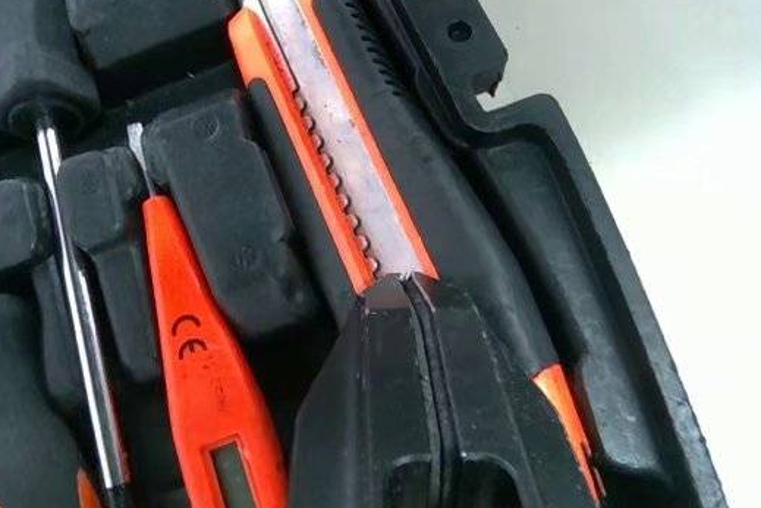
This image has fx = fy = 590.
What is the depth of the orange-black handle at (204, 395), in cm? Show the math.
Real span ≈ 1.5 cm
Opposite edges: (169, 406), (254, 382)
Apparent span = √((254 − 169)² + (406 − 382)²) = 88 px
Distance from the camera = focal length × real span / apparent span = 590 × 1.5 / 88 = 10.1 cm
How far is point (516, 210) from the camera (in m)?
0.107
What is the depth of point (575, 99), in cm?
13.2
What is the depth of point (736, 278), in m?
0.118
